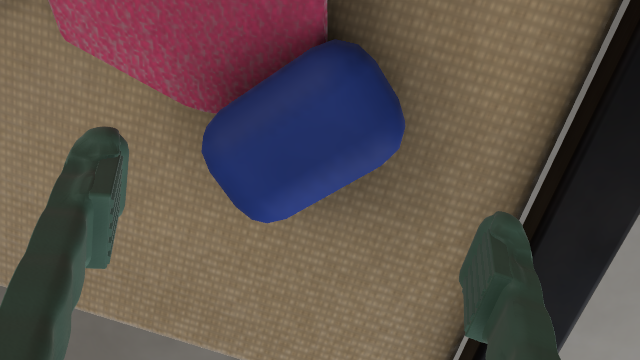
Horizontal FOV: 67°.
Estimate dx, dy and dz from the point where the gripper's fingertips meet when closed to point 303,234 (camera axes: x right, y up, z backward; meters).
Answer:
(-0.004, -0.020, -0.095)

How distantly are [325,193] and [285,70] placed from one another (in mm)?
56

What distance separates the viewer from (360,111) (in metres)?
0.19

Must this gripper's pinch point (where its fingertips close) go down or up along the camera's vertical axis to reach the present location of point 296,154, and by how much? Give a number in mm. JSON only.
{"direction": "up", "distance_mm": 21}

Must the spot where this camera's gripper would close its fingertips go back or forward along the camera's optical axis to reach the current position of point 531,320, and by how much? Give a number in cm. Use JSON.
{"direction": "back", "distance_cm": 5.0}

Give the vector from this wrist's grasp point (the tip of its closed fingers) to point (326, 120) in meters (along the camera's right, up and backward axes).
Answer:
(0.008, 0.035, -0.018)

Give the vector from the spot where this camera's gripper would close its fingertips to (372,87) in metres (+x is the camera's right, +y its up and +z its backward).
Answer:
(0.027, 0.048, -0.019)

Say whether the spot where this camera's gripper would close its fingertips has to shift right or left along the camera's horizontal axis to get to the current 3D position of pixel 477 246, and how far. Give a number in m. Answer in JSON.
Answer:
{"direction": "right", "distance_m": 0.062}

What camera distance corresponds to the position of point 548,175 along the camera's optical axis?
0.786ft

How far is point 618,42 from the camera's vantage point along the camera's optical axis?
0.685 ft

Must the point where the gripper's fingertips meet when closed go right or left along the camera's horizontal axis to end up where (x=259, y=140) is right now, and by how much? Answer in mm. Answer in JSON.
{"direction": "left", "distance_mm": 20}

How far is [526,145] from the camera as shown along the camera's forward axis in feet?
0.78

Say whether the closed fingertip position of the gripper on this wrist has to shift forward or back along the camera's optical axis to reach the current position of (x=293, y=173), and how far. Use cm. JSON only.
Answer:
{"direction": "forward", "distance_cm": 2.8}

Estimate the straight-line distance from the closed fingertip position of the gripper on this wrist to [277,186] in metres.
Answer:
0.03

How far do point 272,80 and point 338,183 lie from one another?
0.171ft

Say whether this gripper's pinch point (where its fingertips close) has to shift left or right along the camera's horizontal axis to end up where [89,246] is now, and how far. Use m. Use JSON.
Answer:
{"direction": "left", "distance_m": 0.059}

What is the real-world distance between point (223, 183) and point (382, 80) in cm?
8.3

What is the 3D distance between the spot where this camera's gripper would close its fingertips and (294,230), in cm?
9.7

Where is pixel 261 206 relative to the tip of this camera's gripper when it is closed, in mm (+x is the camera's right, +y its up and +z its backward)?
(-20, -1, -38)

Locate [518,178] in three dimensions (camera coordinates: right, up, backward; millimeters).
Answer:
(100, 1, -243)
